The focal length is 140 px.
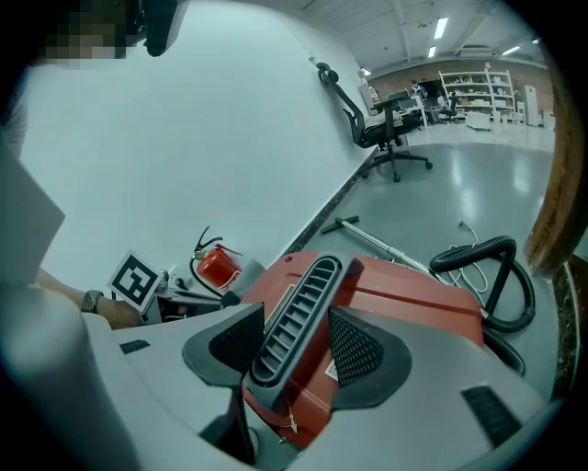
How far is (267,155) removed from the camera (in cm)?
66.4

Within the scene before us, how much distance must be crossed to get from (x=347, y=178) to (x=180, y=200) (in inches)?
49.89

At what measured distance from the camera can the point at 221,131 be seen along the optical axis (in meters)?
0.494

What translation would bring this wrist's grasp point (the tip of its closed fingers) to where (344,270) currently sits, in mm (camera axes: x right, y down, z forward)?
(48, -25, 4)

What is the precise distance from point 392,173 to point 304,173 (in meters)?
0.916

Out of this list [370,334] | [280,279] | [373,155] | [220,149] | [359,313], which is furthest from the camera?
[373,155]

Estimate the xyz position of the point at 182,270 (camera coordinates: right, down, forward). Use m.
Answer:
(-0.466, 0.140, 0.468)

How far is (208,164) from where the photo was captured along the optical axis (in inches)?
19.26

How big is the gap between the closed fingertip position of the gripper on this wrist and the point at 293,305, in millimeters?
8

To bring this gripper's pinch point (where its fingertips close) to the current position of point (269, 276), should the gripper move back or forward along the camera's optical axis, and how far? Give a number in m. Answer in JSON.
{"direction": "forward", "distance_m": 0.066}

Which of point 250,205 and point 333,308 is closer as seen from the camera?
point 333,308

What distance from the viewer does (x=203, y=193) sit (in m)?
0.498

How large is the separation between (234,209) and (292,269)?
541mm

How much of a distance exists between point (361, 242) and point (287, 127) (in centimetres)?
80.0

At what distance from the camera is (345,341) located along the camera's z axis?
7.5cm

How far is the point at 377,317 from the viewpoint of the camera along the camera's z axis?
0.233ft

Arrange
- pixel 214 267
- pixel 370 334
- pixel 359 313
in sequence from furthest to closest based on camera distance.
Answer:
pixel 214 267
pixel 359 313
pixel 370 334

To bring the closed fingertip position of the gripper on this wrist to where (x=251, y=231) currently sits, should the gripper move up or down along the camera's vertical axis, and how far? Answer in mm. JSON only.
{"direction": "up", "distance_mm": 80}

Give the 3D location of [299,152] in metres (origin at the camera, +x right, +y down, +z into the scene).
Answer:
(0.027, -0.536, 0.799)

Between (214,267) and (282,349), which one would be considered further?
(214,267)

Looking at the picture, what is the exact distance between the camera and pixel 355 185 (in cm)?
125.3

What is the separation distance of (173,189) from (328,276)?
62.4 centimetres

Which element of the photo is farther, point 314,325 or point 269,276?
point 269,276

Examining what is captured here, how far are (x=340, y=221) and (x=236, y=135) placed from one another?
72.3 centimetres

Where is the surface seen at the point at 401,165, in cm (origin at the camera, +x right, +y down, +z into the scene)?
(108.8, -74.1, 113.5)

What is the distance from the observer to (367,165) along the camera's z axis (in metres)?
1.419

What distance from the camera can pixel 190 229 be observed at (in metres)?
0.481
